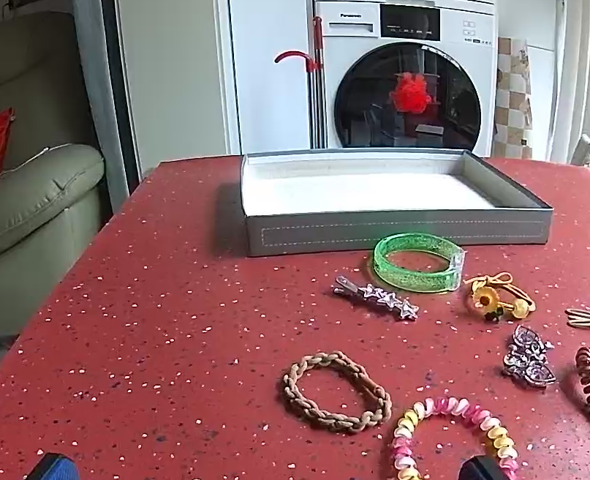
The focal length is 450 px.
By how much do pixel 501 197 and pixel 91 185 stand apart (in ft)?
3.20

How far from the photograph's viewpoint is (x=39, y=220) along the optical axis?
0.91 m

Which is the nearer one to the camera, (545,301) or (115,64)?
(545,301)

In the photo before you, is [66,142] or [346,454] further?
[66,142]

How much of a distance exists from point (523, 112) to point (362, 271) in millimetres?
1447

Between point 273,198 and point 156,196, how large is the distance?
0.15 m

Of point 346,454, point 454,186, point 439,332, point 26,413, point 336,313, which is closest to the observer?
point 346,454

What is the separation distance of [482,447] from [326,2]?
1.38 meters

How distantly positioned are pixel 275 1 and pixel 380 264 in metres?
1.25

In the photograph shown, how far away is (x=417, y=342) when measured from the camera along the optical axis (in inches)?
10.66

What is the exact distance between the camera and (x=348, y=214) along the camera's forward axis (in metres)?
0.37

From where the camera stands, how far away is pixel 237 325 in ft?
0.96

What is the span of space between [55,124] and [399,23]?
3.754 ft

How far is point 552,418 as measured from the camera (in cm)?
20.6

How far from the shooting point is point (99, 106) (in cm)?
115.2

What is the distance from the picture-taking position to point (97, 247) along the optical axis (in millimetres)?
423

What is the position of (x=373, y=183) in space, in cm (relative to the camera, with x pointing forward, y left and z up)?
(53.9, -9.4, 7.0)

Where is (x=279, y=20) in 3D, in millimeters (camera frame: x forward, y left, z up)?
(1334, 38, 714)

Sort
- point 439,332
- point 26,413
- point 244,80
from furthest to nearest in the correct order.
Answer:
1. point 244,80
2. point 439,332
3. point 26,413

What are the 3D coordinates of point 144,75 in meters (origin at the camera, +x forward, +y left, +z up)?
(1.109, 0.388, 0.456)

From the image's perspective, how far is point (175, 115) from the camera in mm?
1161

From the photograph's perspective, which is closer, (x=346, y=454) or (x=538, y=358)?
(x=346, y=454)

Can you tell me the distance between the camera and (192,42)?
107.5 centimetres
